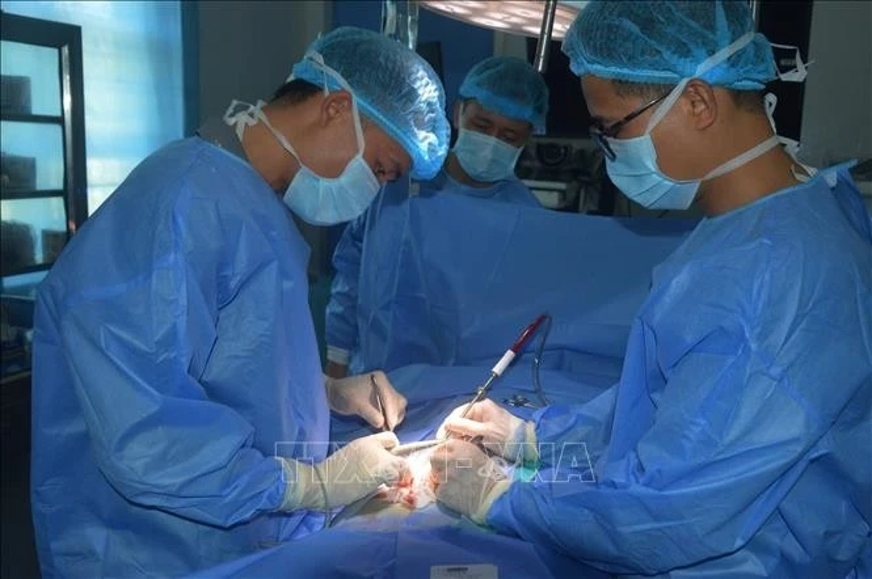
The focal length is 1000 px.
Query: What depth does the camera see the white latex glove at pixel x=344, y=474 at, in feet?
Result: 4.9
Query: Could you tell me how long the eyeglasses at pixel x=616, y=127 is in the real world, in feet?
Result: 0.4
